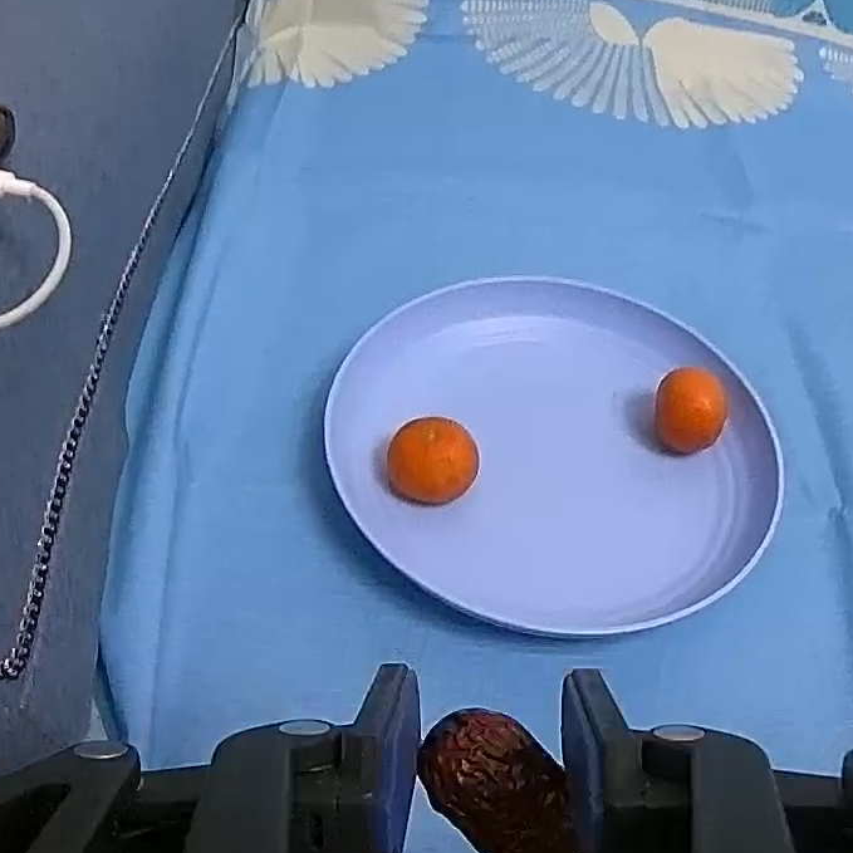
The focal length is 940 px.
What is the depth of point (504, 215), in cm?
53.1
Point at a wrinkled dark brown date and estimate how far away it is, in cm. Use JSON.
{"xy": [484, 771], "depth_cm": 13.0}
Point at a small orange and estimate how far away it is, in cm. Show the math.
Location: (435, 459)
Opposite edges: (386, 460), (478, 460)
Apparent span = 478 - 386 = 92 px
Physical span: about 3.7 cm
Distance = focal length * physical span / apparent span = 940 * 3.7 / 92 = 37.8 cm
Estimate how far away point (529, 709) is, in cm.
33.8
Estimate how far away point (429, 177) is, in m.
0.55
